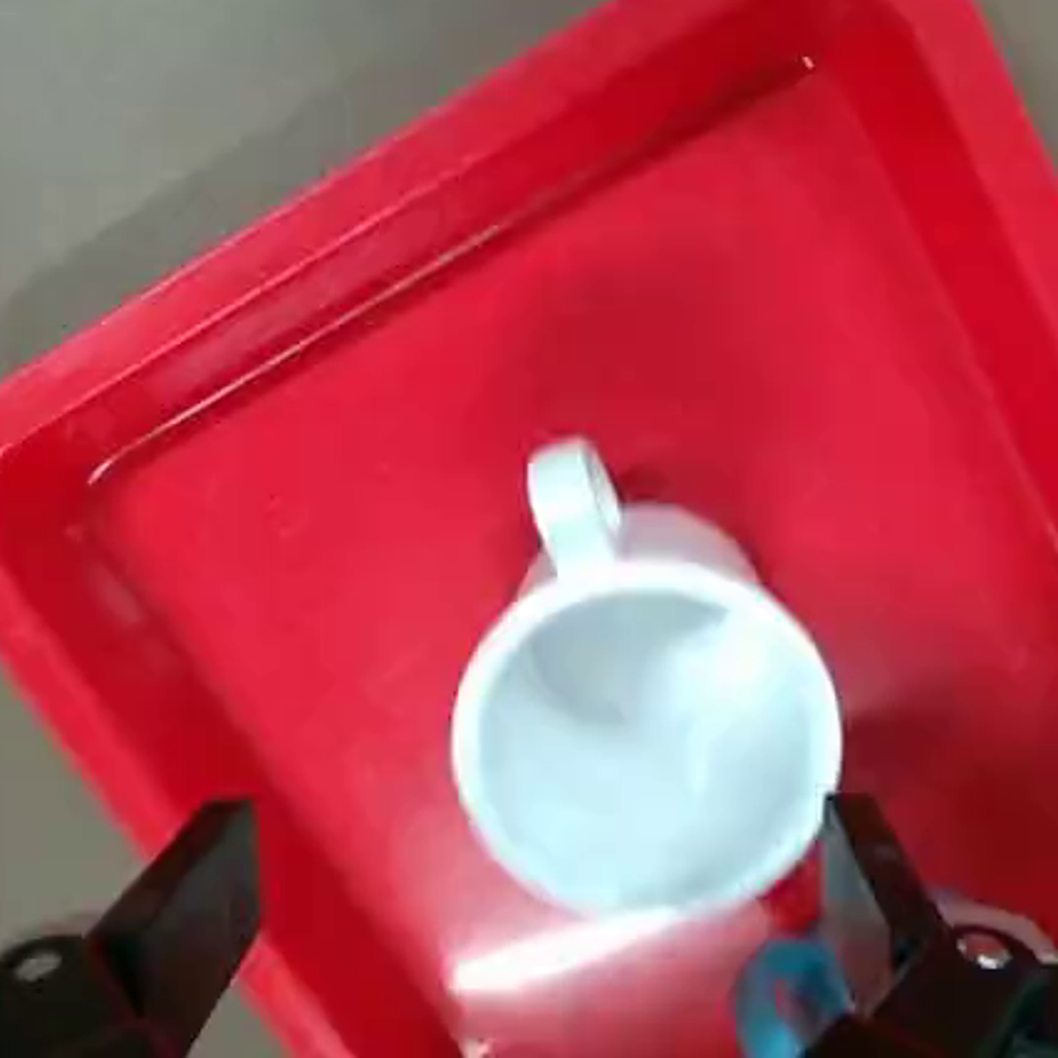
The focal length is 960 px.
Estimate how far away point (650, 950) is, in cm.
27.6
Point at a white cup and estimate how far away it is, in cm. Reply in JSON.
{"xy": [650, 709], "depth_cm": 22.8}
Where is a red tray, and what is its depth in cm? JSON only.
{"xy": [749, 239], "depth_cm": 23.2}
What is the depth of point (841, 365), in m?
0.239
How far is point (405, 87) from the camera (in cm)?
22.8
